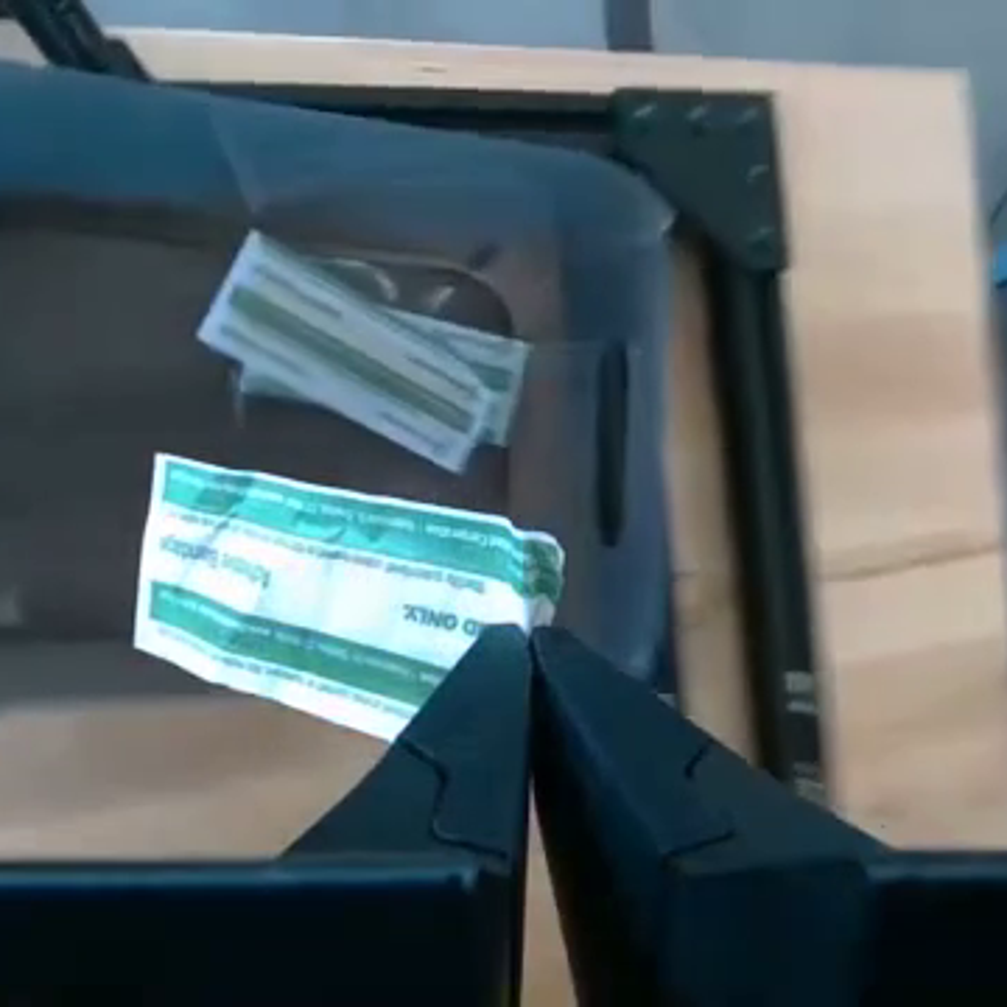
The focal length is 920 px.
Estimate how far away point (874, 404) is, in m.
0.347
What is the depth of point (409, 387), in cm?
28.5
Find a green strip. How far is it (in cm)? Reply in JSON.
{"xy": [367, 669], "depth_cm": 12.6}
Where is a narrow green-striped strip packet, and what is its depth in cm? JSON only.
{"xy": [325, 591], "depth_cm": 13.1}
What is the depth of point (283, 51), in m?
0.284
